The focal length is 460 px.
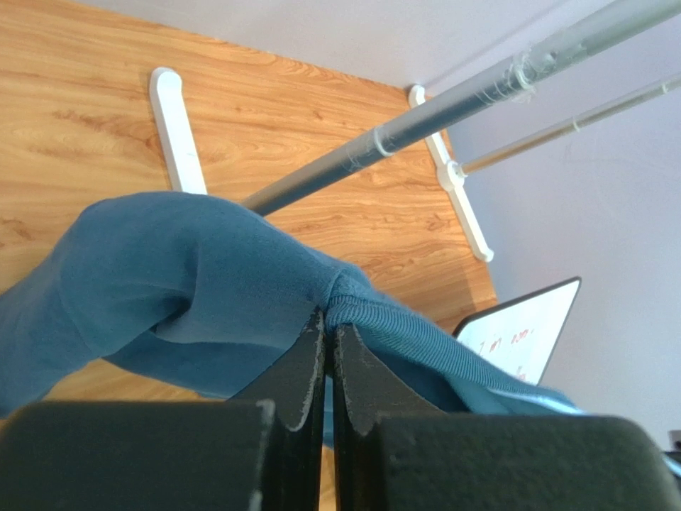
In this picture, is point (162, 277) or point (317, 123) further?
point (317, 123)

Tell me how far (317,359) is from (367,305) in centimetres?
3.9

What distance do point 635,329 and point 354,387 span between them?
924mm

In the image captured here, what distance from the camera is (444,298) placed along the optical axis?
2.682ft

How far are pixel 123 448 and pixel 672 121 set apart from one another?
95.9 cm

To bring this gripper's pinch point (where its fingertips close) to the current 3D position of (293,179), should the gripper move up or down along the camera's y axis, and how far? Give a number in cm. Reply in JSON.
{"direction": "up", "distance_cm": 8.4}

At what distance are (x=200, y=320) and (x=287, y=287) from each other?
0.040 m

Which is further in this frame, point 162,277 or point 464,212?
point 464,212

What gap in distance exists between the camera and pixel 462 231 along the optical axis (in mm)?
927

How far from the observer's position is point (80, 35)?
18.28 inches

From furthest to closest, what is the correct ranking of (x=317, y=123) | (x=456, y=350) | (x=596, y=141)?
(x=596, y=141), (x=317, y=123), (x=456, y=350)

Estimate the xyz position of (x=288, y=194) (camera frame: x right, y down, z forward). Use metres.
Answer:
(-0.045, -0.053, 0.397)

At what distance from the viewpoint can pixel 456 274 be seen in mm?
872

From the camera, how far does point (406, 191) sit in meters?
0.819

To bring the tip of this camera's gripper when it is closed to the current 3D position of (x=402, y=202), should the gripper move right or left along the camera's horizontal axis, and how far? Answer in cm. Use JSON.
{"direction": "right", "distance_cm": 11.1}

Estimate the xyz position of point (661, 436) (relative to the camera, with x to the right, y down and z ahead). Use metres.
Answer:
(0.571, 0.322, 0.818)

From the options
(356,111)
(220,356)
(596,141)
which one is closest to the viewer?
(220,356)

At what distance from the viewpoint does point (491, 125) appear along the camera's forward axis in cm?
97.0

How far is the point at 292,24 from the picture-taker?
24.18 inches

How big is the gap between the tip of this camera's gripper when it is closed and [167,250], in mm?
64

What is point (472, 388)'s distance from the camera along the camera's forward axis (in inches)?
5.56

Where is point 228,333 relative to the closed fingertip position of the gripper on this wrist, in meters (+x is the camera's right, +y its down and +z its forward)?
(-0.037, 0.008, 0.017)

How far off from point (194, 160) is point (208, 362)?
1.149 feet

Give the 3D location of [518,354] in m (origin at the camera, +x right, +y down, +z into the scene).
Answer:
(0.248, 0.138, 0.645)

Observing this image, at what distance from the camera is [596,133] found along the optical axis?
0.844m

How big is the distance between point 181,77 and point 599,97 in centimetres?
71.9

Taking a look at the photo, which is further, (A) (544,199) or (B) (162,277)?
(A) (544,199)
